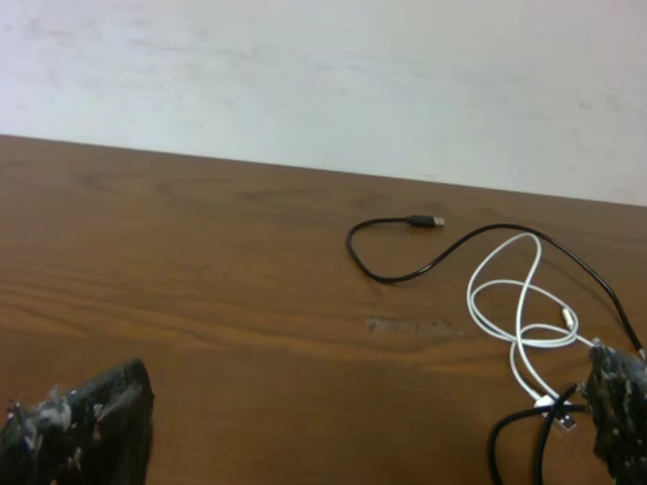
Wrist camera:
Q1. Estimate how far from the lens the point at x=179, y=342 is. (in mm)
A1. 325 mm.

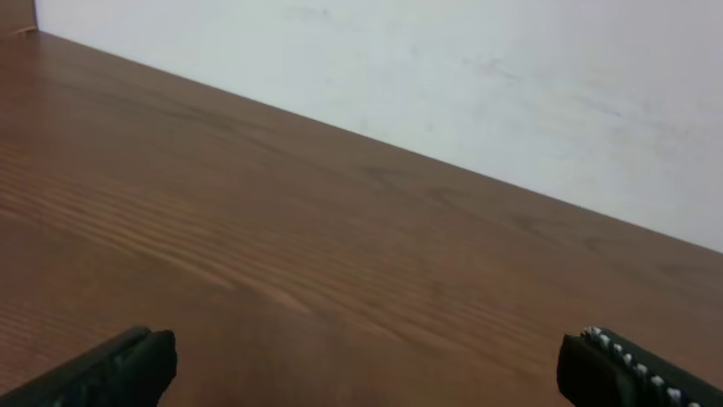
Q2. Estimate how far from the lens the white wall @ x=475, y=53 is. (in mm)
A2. 535 mm.

